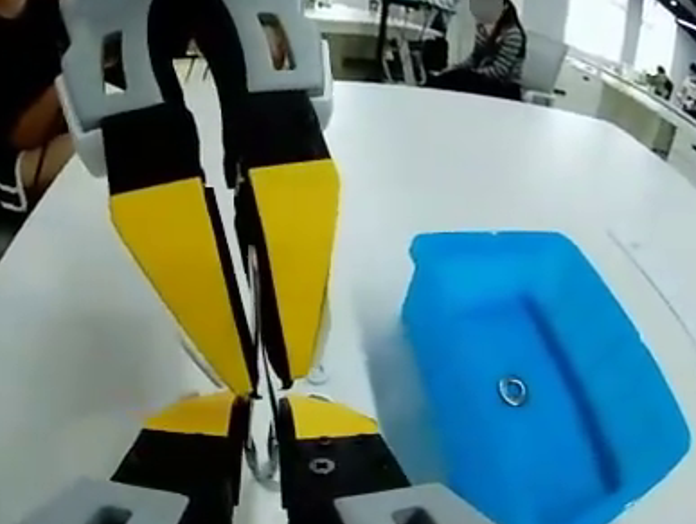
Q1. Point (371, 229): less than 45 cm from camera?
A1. yes

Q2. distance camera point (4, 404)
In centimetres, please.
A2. about 12.4 cm

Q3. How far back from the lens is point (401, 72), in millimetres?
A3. about 2089 mm

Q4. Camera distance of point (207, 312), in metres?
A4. about 0.070 m

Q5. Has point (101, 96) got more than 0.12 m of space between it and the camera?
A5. no

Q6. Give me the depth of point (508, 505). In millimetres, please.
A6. about 107 mm

